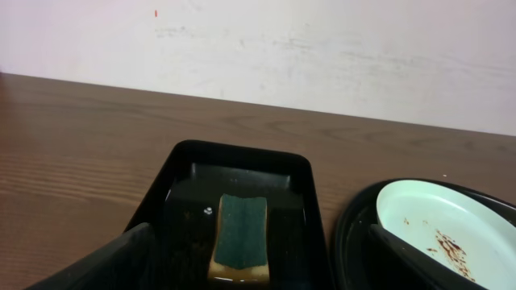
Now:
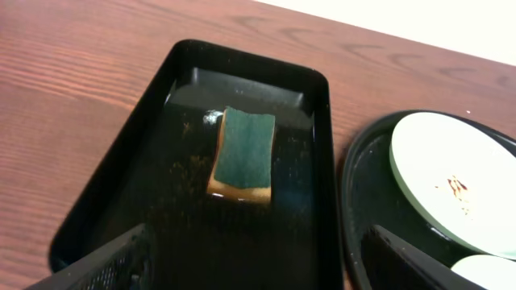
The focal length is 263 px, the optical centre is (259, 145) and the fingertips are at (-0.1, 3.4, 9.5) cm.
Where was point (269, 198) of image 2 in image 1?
[268, 276]
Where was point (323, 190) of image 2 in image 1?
[318, 263]
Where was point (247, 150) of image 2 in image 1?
[243, 231]
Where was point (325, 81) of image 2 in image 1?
[308, 163]
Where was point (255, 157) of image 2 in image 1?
[251, 237]
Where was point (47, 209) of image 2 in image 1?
out of view
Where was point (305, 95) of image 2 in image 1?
[292, 177]
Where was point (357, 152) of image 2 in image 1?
[346, 224]
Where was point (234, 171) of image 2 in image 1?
[232, 253]
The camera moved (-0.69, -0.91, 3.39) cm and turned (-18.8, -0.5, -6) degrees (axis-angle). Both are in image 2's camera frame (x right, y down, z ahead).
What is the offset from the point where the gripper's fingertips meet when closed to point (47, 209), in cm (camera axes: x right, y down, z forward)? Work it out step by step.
Match in image 1: out of view, so can't triangulate
Depth ≈ 19.9 cm
Right of the camera ≈ -16.3 cm
Down from the camera ≈ 5.0 cm
Offset = (right, down, depth) - fingertips = (-16.3, 5.0, 19.9) - (-0.1, 3.4, 9.5) = (-16.2, 1.6, 10.4) cm
If I closed now, would that point be between the fingertips? no
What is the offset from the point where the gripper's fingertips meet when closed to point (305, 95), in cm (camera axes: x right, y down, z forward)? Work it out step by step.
Match in image 1: (292, 177)
Lens distortion: small
With the camera's turn undone = (292, 177) rotated by (18.8, 0.5, 6) degrees = (296, 93)
Shift in x = 296 - 305 = -9 px, too small to triangulate
Depth ≈ 33.3 cm
Right of the camera = (x - centre x) * depth / focal length = (305 - 259) * 33.3 / 263 = 5.8 cm
Down from the camera = (y - centre y) * depth / focal length = (95 - 145) * 33.3 / 263 = -6.3 cm
Offset = (right, down, depth) - fingertips = (5.8, -6.3, 33.3) - (-0.1, 3.4, 9.5) = (5.9, -9.7, 23.8) cm
If I closed now, would that point be between the fingertips? no
